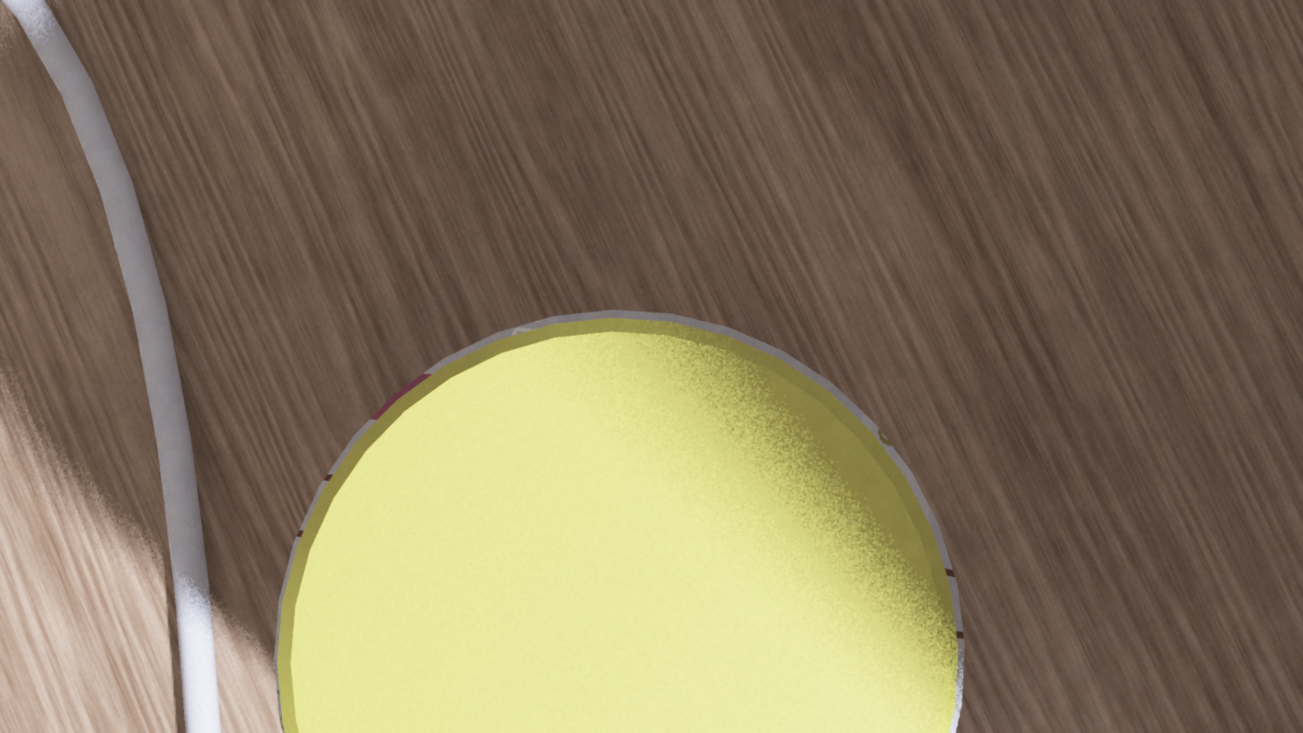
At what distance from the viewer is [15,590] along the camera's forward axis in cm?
36.6

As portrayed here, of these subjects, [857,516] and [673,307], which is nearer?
[857,516]

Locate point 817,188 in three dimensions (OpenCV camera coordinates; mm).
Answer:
(30, -32, 375)

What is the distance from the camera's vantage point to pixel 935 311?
373 millimetres

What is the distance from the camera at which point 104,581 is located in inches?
14.42

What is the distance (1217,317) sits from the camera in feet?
1.222

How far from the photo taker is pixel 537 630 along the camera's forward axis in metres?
0.248

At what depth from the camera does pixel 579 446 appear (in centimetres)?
25.0

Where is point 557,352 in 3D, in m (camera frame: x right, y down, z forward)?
(-0.011, -0.002, 0.252)

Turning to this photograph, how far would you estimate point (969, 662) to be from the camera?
0.365 m

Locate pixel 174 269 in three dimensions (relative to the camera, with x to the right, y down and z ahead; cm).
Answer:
(-8.6, -1.8, 37.3)

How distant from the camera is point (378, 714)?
0.247 m

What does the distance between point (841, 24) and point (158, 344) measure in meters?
0.136

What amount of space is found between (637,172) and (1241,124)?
0.111m

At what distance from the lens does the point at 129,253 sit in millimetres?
367

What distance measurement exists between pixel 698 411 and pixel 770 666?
32mm

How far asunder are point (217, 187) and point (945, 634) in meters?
0.182

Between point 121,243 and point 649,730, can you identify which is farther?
point 121,243

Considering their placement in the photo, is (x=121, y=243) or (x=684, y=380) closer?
(x=684, y=380)

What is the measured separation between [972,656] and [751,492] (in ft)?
0.424

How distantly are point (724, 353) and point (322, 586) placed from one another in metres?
0.056
